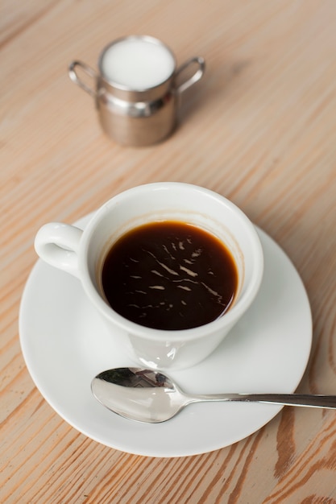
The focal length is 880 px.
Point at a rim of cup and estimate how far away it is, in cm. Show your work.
Pixel: (174, 333)
Opposite edges: (79, 264), (261, 280)
Apparent span = sqrt((261 - 79)^2 + (280 - 264)^2) = 183 px
Physical span ≈ 7.8 cm
Depth = focal length * physical span / apparent span = 880 * 7.8 / 183 = 37.5 cm
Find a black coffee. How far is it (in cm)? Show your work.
Pixel: (169, 275)
Opposite edges: (103, 272), (237, 280)
Apparent span = sqrt((237 - 103)^2 + (280 - 272)^2) = 134 px
Physical span ≈ 6.2 cm
Depth = focal length * physical span / apparent span = 880 * 6.2 / 134 = 40.7 cm
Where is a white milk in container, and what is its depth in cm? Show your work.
Pixel: (138, 88)
Opposite edges: (133, 145), (141, 35)
Apparent span = sqrt((141 - 133)^2 + (145 - 35)^2) = 110 px
Physical span ≈ 6.3 cm
Depth = focal length * physical span / apparent span = 880 * 6.3 / 110 = 50.4 cm
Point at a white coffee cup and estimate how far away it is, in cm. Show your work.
Pixel: (141, 212)
Opposite edges: (39, 230), (257, 291)
Apparent span = sqrt((257 - 39)^2 + (291 - 230)^2) = 226 px
Physical span ≈ 10.2 cm
Depth = focal length * physical span / apparent span = 880 * 10.2 / 226 = 39.7 cm
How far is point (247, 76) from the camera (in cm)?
55.8
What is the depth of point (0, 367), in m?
0.432
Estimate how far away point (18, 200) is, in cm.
49.3
